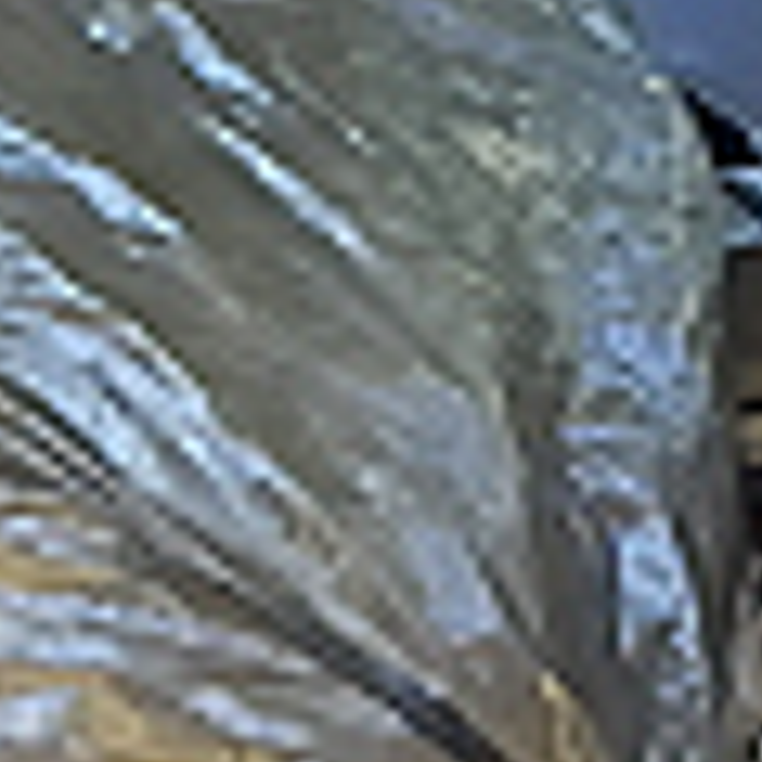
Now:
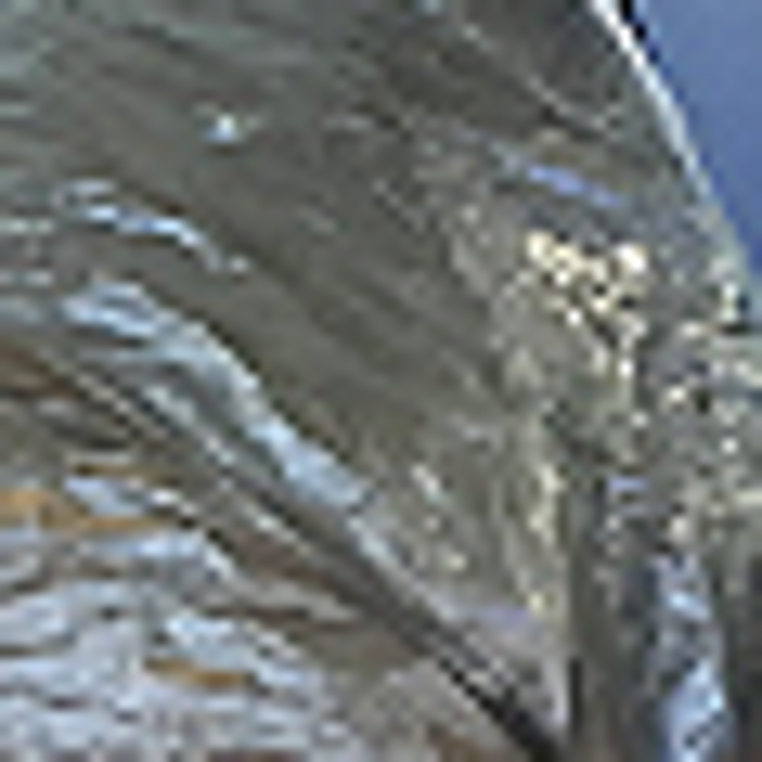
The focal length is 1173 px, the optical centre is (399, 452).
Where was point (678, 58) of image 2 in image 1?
out of view
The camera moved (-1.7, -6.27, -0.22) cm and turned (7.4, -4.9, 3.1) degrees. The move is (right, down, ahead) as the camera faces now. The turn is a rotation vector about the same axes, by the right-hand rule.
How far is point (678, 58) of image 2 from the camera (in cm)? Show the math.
In image 1: out of view, so can't triangulate
Estimated depth ≈ 52.2 cm
